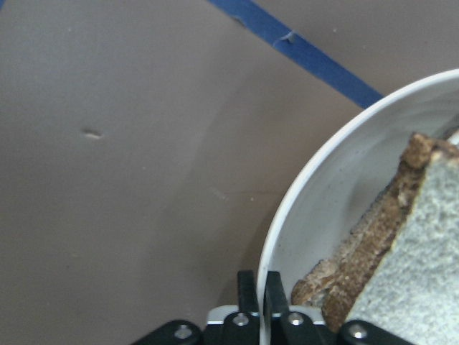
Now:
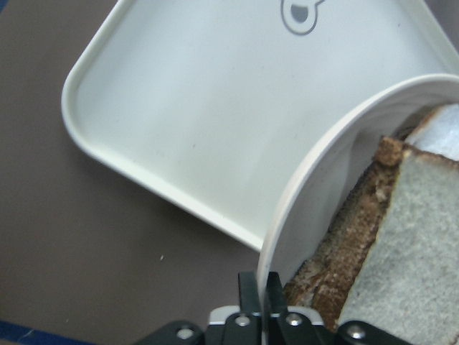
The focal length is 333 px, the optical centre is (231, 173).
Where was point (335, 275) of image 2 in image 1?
moved
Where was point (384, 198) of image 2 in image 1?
moved
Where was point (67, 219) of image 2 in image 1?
out of view
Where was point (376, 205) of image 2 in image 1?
moved
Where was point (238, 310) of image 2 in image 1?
on the gripper
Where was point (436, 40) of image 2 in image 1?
out of view
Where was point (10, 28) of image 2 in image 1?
out of view
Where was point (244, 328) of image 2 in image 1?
on the gripper
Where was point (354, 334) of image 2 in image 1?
on the gripper
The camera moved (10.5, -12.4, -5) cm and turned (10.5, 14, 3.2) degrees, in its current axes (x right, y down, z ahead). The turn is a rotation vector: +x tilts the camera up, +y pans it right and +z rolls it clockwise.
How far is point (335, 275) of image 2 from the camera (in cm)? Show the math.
Match in image 1: it moved, so can't triangulate
Estimated depth ~ 16.6 cm
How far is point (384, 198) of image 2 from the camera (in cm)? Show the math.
Match in image 1: it moved, so can't triangulate
Estimated depth ~ 16.2 cm
